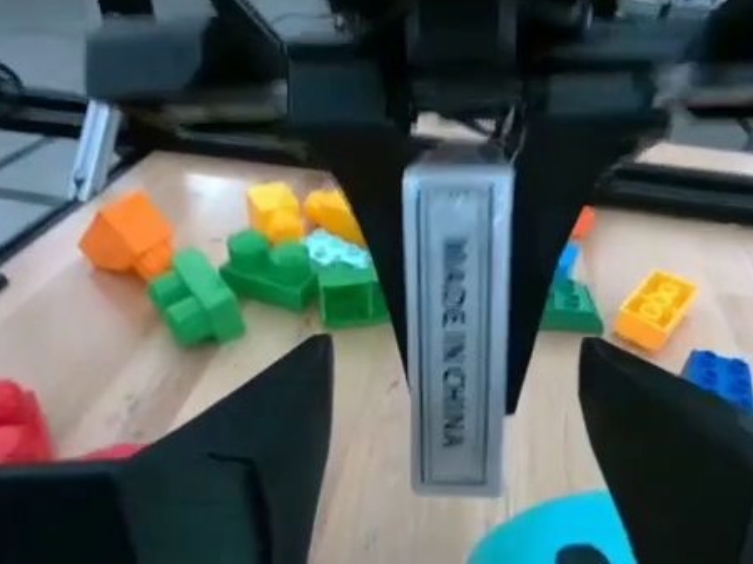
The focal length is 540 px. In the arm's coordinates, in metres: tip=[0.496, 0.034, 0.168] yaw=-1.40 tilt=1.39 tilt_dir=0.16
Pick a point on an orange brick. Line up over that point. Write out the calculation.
Orange brick: at (127, 237)
Where the gripper would land: (449, 437)
Offset right in the image: about -0.187 m
Offset up in the image: about 0.219 m
Image right, in the arm's axes = (cos(yaw), sin(yaw)) = (cos(-1.40), sin(-1.40)) = (0.170, -0.985)
Image up, in the arm's axes = (-sin(yaw), cos(yaw)) = (0.985, 0.170)
Move = offset right * image right + offset up * image up = -0.187 * (0.170, -0.985) + 0.219 * (0.985, 0.170) = (0.184, 0.221) m
Goal = tip + move = (0.496, 0.034) + (0.184, 0.221) = (0.680, 0.255) m
Distance to move = sqrt(0.184^2 + 0.221^2) = 0.288 m
Lined up to begin with (within 0.02 m)? 0.288 >= 0.02, so no
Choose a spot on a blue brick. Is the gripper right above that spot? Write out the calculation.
Blue brick: at (717, 372)
Where the gripper would land: (449, 437)
Offset right in the image: about 0.171 m
Offset up in the image: about 0.146 m
Image right, in the arm's axes = (cos(yaw), sin(yaw)) = (cos(-1.40), sin(-1.40)) = (0.170, -0.985)
Image up, in the arm's axes = (-sin(yaw), cos(yaw)) = (0.985, 0.170)
Move = offset right * image right + offset up * image up = 0.171 * (0.170, -0.985) + 0.146 * (0.985, 0.170) = (0.173, -0.144) m
Goal = tip + move = (0.496, 0.034) + (0.173, -0.144) = (0.669, -0.110) m
Distance to move = sqrt(0.173^2 + (-0.144)^2) = 0.225 m
Lined up (within 0.02 m)? 0.225 >= 0.02, so no
